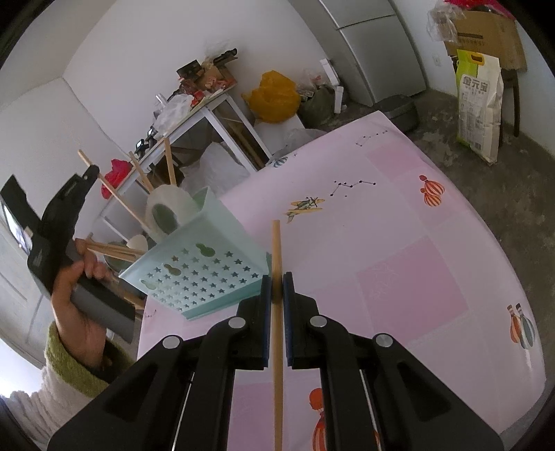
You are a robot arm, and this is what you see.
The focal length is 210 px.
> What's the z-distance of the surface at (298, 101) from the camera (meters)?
1.487 meters
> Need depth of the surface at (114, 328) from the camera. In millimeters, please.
138 millimeters
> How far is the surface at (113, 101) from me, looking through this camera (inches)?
62.1 inches
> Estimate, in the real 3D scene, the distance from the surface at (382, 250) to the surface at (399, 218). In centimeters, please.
5.0 centimeters
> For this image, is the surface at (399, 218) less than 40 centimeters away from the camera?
yes
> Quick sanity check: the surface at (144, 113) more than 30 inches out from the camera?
yes
